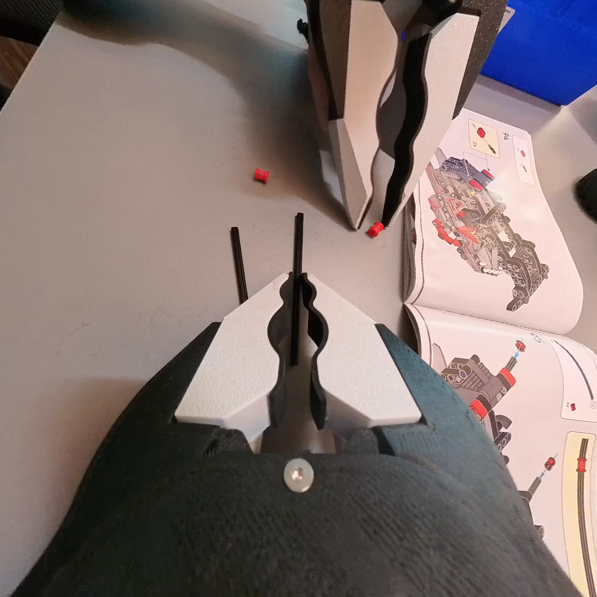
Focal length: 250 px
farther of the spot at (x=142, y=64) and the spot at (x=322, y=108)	the spot at (x=142, y=64)
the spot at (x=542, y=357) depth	0.157 metres
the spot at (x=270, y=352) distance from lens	0.082 metres
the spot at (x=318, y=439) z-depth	0.135 metres
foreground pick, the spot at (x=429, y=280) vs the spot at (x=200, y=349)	the spot at (x=200, y=349)
